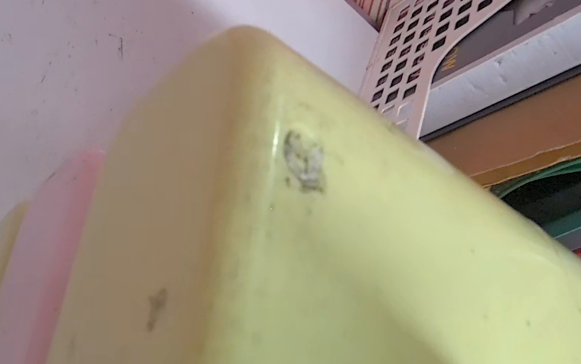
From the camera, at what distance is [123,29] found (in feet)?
1.118

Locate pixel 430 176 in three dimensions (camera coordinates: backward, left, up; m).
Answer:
(-0.111, -0.030, 0.001)

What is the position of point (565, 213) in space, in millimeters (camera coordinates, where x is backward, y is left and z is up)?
(-390, -205, -23)

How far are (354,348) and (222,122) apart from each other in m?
0.043

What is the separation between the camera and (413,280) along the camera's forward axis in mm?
98

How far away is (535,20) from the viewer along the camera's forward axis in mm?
373

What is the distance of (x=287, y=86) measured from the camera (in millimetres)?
90

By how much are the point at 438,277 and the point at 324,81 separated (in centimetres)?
4.4

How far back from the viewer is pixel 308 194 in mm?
87

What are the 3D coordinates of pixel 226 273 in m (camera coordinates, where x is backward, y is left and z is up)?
(-0.074, 0.010, -0.013)

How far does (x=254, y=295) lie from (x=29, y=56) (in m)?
0.279

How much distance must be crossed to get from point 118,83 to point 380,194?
0.272m

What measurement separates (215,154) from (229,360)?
0.105 ft

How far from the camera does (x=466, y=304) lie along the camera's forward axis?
10.8 cm

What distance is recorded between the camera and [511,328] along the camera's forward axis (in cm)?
11.7

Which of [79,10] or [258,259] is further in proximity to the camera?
[79,10]

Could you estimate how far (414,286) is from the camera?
9.8cm

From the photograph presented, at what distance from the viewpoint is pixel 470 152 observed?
404 mm
